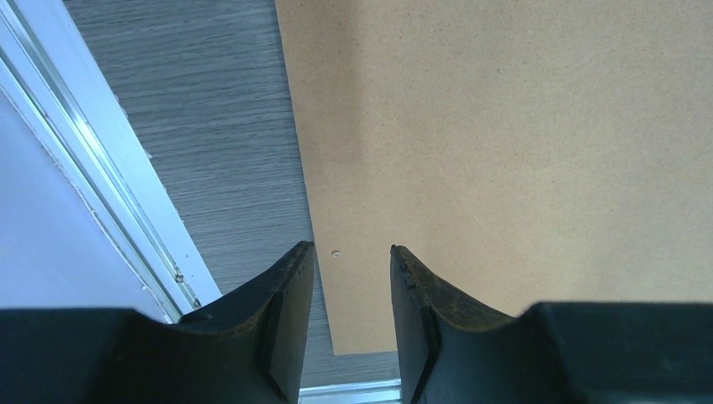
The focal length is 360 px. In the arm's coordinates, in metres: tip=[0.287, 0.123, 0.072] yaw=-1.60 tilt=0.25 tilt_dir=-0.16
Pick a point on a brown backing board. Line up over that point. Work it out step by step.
Brown backing board: at (504, 119)
Going straight down, the gripper lands at: (348, 177)
Gap right in the image ≈ 0.077 m
Gap up in the image ≈ 0.032 m
Image right, in the arm's axes = (cos(yaw), sin(yaw)) = (cos(-1.60), sin(-1.60)) = (-0.029, -1.000)
Image up, in the arm's axes = (-sin(yaw), cos(yaw)) = (1.000, -0.029)
Move = gap right × image right + gap up × image up = 0.077 × (-0.029, -1.000) + 0.032 × (1.000, -0.029) = (0.030, -0.078) m
New position = tip + move = (0.287, 0.123) + (0.030, -0.078) = (0.317, 0.045) m
Distance to move = √(0.030² + (-0.078)²) = 0.084 m
Lined up before moving (within 0.02 m)? 0.084 ≥ 0.02, so no
